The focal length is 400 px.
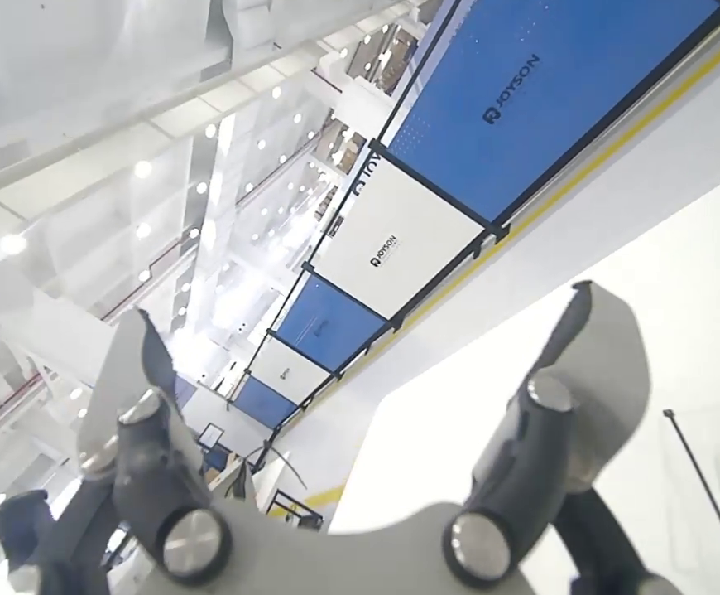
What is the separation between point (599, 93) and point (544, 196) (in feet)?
1.938

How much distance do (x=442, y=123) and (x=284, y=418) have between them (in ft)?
14.488

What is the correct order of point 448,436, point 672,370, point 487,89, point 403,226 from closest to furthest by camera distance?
point 672,370 < point 448,436 < point 487,89 < point 403,226

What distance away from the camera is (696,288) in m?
0.334

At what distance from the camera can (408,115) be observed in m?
2.321

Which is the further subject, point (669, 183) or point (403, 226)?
point (403, 226)

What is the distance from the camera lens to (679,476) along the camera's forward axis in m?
0.264

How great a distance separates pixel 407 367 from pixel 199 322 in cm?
414.6

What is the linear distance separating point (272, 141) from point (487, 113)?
14.794ft

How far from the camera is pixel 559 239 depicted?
190.9 cm

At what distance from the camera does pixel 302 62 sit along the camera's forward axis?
5157 millimetres

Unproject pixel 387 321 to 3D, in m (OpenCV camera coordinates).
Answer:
(0.288, 0.213, 3.554)

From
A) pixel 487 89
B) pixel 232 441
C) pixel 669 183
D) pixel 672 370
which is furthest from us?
pixel 232 441

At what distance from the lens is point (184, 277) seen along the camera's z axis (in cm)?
598.9

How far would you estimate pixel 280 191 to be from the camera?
5.751 metres

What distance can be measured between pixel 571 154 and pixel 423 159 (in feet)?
2.804

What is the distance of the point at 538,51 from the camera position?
191.5cm

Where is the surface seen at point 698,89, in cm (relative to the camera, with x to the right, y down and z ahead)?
(143.1, -87.8, 159.3)

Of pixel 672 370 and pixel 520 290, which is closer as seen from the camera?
pixel 672 370

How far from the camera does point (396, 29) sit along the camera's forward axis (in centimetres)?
595.6

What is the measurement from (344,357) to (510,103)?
9.302 feet

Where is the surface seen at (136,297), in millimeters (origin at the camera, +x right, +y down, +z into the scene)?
(-3495, -17, 5761)

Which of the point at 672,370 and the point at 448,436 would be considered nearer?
the point at 672,370
